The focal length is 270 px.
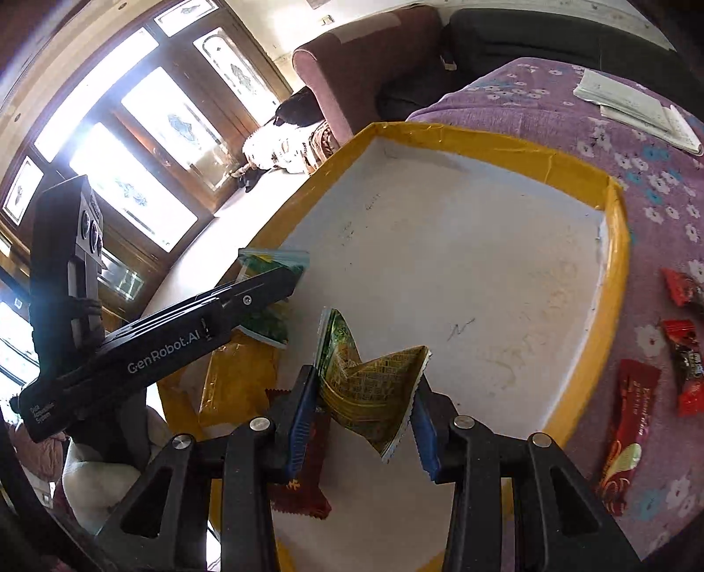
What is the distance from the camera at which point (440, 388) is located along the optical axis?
0.447ft

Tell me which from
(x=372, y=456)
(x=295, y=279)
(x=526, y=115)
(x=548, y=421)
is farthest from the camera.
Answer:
(x=526, y=115)

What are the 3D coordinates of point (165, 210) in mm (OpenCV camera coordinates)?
(-1975, -938, 2128)

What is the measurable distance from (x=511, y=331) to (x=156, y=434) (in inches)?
8.05

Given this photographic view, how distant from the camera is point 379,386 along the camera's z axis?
104mm

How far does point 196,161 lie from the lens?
7.130 ft

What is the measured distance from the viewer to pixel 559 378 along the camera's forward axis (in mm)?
110

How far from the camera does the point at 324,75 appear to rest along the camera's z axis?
834mm

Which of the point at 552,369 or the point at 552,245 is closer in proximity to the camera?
the point at 552,369

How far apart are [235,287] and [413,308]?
10.4cm

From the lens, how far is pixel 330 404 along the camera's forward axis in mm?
107

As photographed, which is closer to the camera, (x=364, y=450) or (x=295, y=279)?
(x=364, y=450)

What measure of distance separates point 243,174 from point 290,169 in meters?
0.901

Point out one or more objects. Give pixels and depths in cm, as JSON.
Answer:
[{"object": "green packet", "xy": [269, 326], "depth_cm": 17.1}, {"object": "yellow-rimmed box", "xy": [484, 145], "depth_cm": 16.9}, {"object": "crumpled green-and-yellow packet", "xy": [370, 396], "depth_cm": 10.4}, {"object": "yellow packet", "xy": [233, 383], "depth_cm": 15.7}, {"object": "brown-red packet", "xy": [299, 493], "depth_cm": 11.0}]

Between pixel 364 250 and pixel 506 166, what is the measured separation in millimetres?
132

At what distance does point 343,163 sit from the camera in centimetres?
22.1

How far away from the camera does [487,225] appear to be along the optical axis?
0.168 metres

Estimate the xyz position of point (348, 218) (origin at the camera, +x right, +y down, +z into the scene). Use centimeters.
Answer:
(-0.9, -7.2, 22.1)
